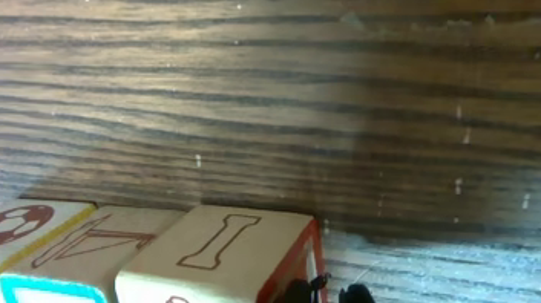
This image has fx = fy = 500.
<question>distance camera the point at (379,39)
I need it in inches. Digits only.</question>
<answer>3.5</answer>
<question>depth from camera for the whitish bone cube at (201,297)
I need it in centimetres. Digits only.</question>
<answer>9.0</answer>
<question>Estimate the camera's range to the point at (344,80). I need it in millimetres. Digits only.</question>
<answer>95</answer>
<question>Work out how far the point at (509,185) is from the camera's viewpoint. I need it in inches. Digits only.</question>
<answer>3.5</answer>
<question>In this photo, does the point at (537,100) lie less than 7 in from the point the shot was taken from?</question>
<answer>Yes</answer>
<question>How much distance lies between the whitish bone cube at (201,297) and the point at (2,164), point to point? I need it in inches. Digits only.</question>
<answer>3.5</answer>
